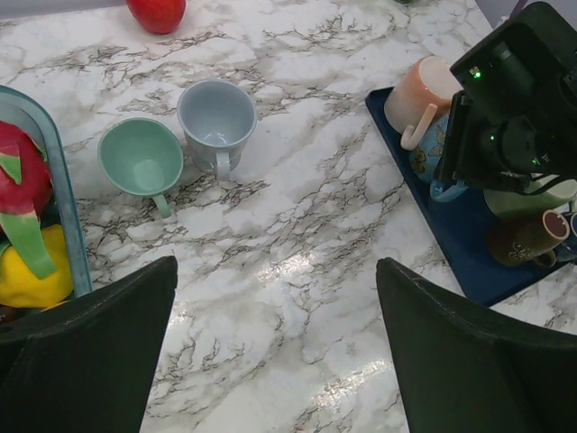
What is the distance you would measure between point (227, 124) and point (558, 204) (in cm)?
45.7

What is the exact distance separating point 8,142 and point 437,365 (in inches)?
15.93

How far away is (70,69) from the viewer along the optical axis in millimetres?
462

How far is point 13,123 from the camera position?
1.171 ft

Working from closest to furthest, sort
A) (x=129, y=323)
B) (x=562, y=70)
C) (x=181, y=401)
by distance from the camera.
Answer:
1. (x=129, y=323)
2. (x=562, y=70)
3. (x=181, y=401)

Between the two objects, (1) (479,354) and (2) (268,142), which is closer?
(1) (479,354)

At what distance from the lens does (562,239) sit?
446 mm

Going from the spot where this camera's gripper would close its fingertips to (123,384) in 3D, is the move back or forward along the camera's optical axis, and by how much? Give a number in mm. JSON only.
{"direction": "back", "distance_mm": 47}

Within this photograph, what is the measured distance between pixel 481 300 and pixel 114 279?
480 millimetres

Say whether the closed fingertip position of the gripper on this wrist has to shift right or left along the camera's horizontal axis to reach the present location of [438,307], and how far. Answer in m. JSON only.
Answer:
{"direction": "right", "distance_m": 0.044}

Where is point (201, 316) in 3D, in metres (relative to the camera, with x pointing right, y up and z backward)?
(-0.103, -0.110, -0.406)

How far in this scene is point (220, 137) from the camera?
0.46 m

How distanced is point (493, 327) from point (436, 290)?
0.094 feet

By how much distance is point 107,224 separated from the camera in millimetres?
413

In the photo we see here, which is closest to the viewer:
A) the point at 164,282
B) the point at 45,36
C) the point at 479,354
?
the point at 479,354

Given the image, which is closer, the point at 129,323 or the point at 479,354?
the point at 479,354

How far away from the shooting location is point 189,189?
449 mm

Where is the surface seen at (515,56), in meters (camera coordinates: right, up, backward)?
(0.163, 0.119, -0.253)

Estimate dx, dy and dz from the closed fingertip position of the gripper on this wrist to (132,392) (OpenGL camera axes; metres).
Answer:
(-0.043, -0.035, 0.040)

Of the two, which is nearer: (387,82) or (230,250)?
(230,250)

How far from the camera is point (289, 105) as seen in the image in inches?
20.59

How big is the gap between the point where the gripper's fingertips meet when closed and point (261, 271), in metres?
0.29

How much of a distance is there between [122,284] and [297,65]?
1.693 feet

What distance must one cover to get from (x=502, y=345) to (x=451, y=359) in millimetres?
22

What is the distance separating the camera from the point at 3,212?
32.2cm

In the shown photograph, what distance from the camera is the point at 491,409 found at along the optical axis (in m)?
0.07

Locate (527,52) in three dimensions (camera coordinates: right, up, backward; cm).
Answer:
(16.8, 11.9, -24.8)
